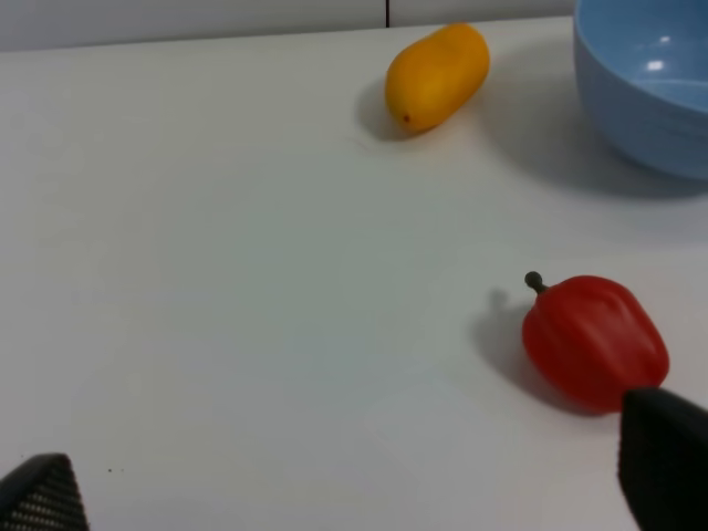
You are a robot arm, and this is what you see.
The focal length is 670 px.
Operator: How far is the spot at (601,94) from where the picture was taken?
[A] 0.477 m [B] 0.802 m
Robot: A
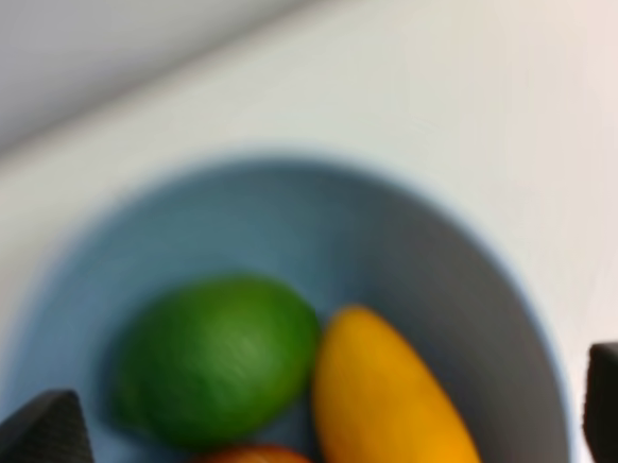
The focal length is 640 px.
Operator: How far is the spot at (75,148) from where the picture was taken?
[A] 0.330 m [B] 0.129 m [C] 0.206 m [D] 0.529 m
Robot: A
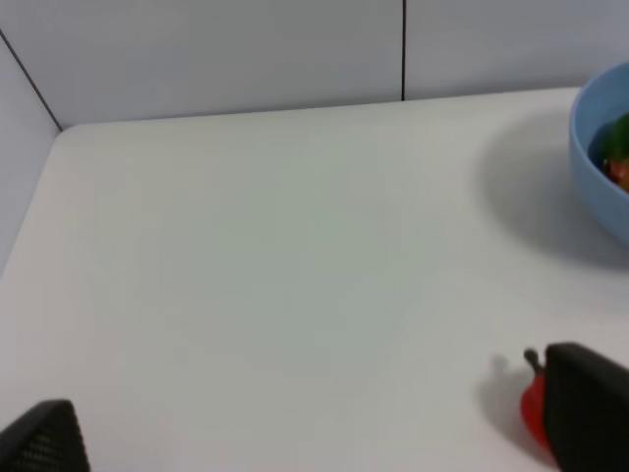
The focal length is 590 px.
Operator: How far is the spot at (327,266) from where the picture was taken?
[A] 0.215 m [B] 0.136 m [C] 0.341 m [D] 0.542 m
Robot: D
